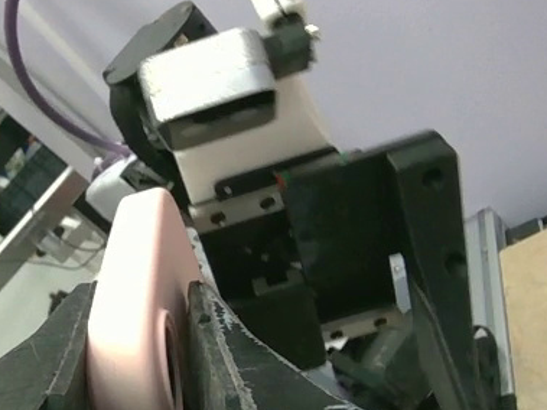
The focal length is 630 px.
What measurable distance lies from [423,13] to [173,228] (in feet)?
1.940

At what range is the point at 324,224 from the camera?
24.2cm

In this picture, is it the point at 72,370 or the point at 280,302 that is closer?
the point at 72,370

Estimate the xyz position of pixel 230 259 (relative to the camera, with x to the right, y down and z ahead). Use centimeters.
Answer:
(-1.8, 2.2, 25.3)

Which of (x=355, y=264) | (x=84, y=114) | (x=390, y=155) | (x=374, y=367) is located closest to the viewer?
(x=390, y=155)

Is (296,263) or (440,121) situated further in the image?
(440,121)

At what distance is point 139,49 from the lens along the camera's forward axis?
0.944 ft

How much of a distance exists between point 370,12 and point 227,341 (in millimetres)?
629

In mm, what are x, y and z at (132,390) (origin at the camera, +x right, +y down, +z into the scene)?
(-24, 31, 101)

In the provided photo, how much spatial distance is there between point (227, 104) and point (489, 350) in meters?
0.499

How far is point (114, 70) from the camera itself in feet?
0.958

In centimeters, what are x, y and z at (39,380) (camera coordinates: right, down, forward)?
(-3.2, 2.4, 8.2)

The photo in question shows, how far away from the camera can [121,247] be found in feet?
0.405

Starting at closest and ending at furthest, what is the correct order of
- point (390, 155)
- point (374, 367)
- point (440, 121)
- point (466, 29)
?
point (390, 155) < point (374, 367) < point (466, 29) < point (440, 121)

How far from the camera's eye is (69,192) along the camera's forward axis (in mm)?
1243

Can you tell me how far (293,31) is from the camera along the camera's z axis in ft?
0.660

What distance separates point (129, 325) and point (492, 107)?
26.50 inches

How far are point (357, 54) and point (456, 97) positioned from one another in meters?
0.115

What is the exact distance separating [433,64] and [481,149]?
11.6 cm

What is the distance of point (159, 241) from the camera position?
12.6cm

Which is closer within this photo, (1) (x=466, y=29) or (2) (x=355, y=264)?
(2) (x=355, y=264)

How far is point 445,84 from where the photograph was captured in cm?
71.3

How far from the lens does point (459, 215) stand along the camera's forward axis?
0.230 meters
